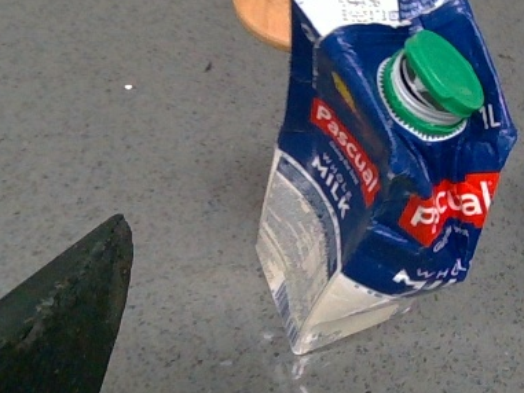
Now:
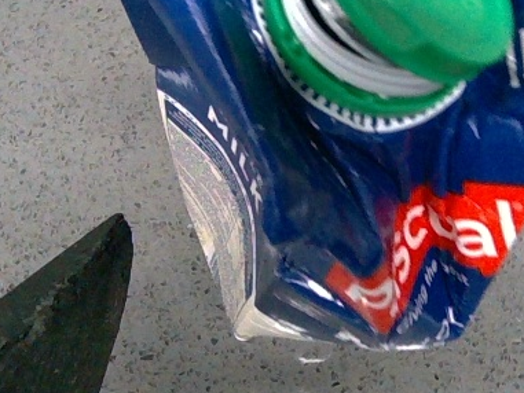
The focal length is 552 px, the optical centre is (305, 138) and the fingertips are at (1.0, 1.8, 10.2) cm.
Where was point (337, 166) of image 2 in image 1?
[412, 155]
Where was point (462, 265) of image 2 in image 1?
[465, 222]
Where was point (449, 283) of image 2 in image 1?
[458, 239]
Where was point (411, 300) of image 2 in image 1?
[440, 235]
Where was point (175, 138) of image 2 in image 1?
[276, 186]
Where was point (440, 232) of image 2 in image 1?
[453, 207]
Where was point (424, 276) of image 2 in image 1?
[445, 231]
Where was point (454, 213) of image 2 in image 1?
[460, 191]
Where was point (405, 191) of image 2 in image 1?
[438, 178]
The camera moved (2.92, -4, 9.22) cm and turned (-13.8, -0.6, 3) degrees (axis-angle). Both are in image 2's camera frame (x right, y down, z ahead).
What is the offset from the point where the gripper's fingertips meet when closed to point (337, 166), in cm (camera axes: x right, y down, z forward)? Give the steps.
Match in image 1: (412, 155)
Lens distortion: small
Corrected for the turn = (412, 155) rotated by (13.8, 0.6, -3) degrees = (418, 14)
Disparity in y = 14 − 166 = -152 px
Pixels from centre = 14 − 138 = -124 px
Depth = (focal length × move down − pixels from centre × move ahead) ÷ disparity = (552 × (-4) − (-124) × 9.22) ÷ (-152) = (-2208 − (-1143.28)) ÷ (-152) = -1064.72 ÷ (-152) = 7.0 cm
Right of the camera = (x − centre x) × depth ÷ focal length = (337 − 305) × 7.0 ÷ 552 = 0.4 cm
Down from the camera = (y − centre y) × depth ÷ focal length = (166 − 138) × 7.0 ÷ 552 = 0.4 cm
From the fingertips = (right, down, depth) − fingertips = (0.4, 0.4, 7.0) − (1.0, 1.8, 10.2) = (-0.6, -1.4, -3.2) cm
Between the fingers? no
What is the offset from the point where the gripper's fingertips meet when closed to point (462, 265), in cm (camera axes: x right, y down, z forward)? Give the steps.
Match in image 1: (465, 222)
Lens distortion: small
Corrected for the turn = (465, 222) rotated by (13.8, 0.6, -3) degrees = (471, 80)
Disparity in y = 80 − 265 = -185 px
Pixels from centre = 80 − 138 = -58 px
Depth = (focal length × move down − pixels from centre × move ahead) ÷ disparity = (552 × (-4) − (-58) × 9.22) ÷ (-185) = (-2208 − (-534.76)) ÷ (-185) = -1673.24 ÷ (-185) = 9.0 cm
Right of the camera = (x − centre x) × depth ÷ focal length = (462 − 305) × 9.0 ÷ 552 = 2.6 cm
Down from the camera = (y − centre y) × depth ÷ focal length = (265 − 138) × 9.0 ÷ 552 = 2.1 cm
From the fingertips = (right, down, depth) − fingertips = (2.6, 2.1, 9.0) − (1.0, 1.8, 10.2) = (1.6, 0.3, -1.2) cm
Between the fingers? yes
